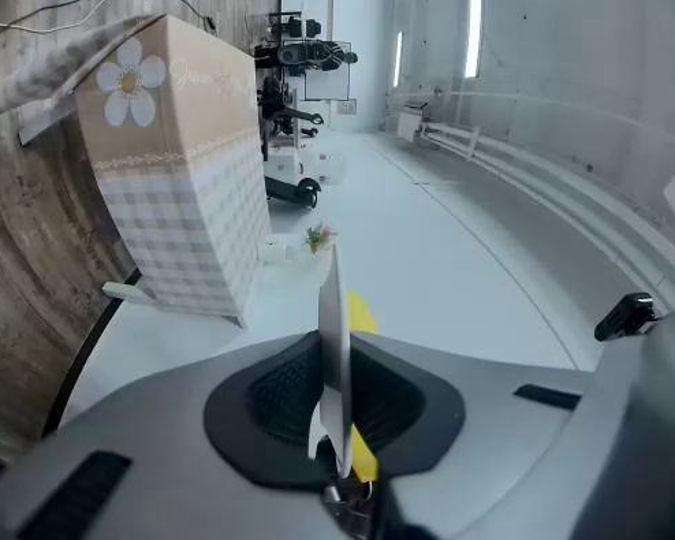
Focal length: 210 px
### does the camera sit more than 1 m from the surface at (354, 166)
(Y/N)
Y.

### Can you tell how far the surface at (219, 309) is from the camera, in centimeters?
69.1 cm.

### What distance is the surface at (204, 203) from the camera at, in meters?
Close to 0.405 m.

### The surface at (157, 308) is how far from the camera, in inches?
It's roughly 29.4 in from the lens.

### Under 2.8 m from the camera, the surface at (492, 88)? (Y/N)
Y.

